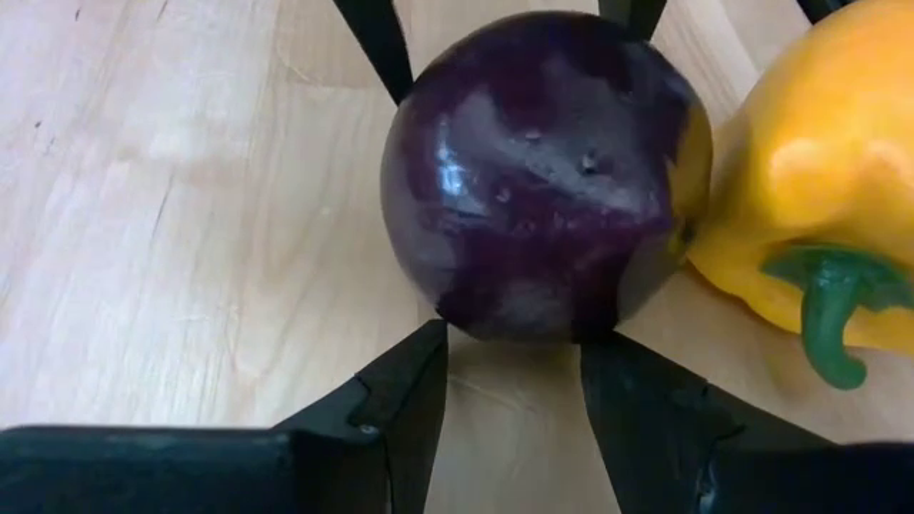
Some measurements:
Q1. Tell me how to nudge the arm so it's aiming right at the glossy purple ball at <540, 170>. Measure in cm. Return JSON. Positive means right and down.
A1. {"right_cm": 0.1, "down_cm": -4.5}

